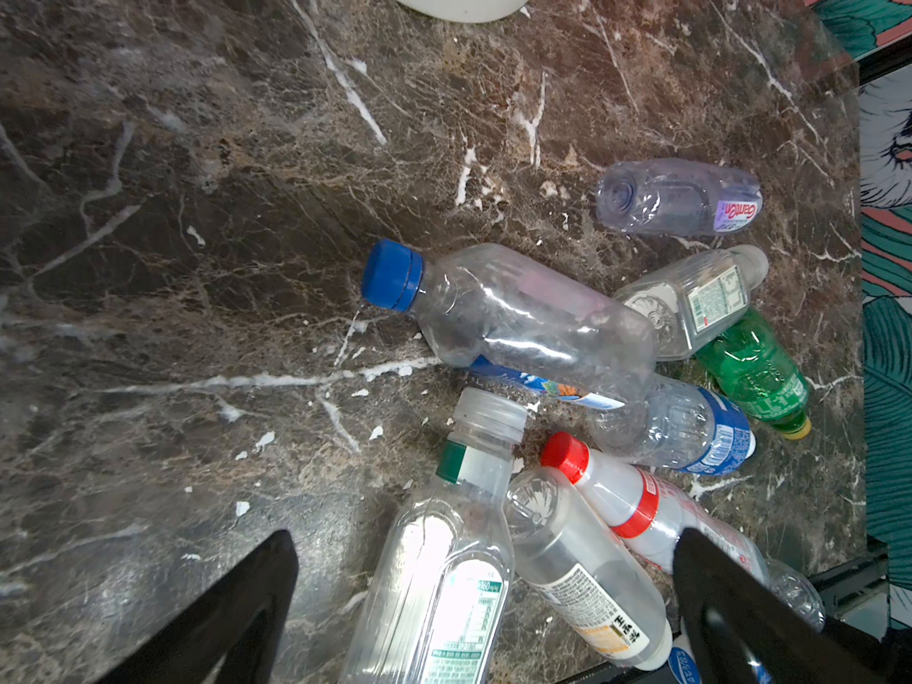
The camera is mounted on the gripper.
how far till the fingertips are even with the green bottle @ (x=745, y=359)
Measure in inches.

Approximately 8.5in.

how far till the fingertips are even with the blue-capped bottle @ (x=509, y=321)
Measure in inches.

Approximately 4.3in.

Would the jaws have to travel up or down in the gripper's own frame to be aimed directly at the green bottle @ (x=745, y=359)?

The gripper should go down.

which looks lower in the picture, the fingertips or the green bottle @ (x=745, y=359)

In the picture, the fingertips appear lower than the green bottle @ (x=745, y=359).

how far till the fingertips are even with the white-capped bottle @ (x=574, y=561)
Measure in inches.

Approximately 2.9in.

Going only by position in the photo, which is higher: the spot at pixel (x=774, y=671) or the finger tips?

In the photo, the finger tips appear higher than the spot at pixel (x=774, y=671).

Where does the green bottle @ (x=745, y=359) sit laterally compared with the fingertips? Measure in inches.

8.9in right.

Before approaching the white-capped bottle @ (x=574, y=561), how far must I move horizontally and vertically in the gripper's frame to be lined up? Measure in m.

Go 0.053m right and 0.115m down.

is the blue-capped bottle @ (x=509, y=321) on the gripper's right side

yes

